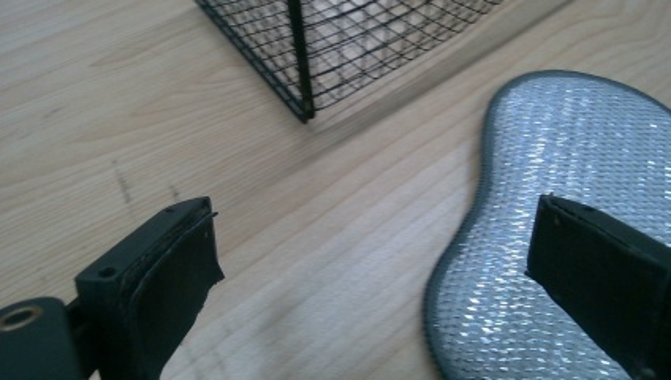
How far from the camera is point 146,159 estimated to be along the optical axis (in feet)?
0.584

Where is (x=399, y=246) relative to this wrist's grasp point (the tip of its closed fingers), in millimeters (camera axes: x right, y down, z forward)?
(18, 17, 38)

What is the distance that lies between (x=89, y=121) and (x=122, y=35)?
7.2 cm

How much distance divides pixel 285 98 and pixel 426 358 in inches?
5.65

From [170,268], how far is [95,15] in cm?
25.5

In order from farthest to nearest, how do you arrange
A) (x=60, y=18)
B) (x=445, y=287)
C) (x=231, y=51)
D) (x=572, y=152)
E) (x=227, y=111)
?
1. (x=60, y=18)
2. (x=231, y=51)
3. (x=227, y=111)
4. (x=572, y=152)
5. (x=445, y=287)

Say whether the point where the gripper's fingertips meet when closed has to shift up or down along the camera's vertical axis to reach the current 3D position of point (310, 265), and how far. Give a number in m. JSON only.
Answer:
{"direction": "down", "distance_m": 0.025}

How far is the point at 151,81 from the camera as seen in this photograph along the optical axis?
0.204 metres

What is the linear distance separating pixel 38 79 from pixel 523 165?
0.909 feet

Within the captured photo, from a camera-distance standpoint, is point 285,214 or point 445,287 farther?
point 285,214

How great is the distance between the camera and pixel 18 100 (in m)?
0.201

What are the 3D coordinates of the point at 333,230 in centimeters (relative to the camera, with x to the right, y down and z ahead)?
(-0.1, 1.8, 15.6)

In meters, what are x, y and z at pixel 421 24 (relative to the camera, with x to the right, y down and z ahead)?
(0.054, -0.103, 0.213)

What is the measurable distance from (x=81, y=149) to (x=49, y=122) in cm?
3.1

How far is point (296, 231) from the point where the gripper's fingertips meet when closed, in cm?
5.2

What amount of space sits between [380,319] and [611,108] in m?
0.152

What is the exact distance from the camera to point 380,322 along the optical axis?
13.7 centimetres

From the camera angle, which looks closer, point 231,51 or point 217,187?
point 217,187

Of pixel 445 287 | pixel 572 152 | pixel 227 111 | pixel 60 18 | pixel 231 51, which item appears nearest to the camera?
pixel 445 287

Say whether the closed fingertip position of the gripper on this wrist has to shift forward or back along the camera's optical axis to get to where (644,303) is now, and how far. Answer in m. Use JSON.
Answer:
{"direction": "back", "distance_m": 0.050}

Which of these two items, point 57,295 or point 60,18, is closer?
point 57,295

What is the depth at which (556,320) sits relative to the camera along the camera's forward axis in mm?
126

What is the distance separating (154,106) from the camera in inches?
7.65

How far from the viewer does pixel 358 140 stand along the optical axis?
0.179 meters

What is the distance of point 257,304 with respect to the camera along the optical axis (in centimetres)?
14.2

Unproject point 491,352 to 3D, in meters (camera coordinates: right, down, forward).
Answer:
(0.056, 0.058, 0.122)

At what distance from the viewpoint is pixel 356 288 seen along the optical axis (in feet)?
0.470
